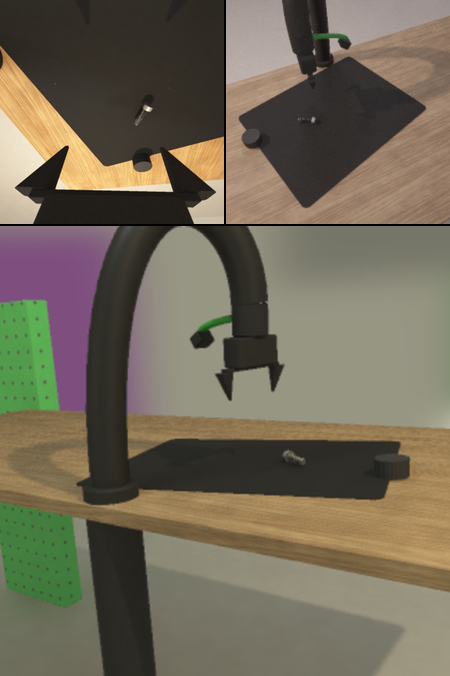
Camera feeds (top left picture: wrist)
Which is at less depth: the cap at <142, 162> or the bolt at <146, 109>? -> the bolt
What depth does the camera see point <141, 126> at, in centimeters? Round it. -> about 29 centimeters
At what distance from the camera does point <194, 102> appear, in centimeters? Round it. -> about 25 centimeters
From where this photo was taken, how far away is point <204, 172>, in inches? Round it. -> about 16 inches
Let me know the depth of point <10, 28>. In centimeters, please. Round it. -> about 18 centimeters
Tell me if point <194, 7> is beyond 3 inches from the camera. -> yes
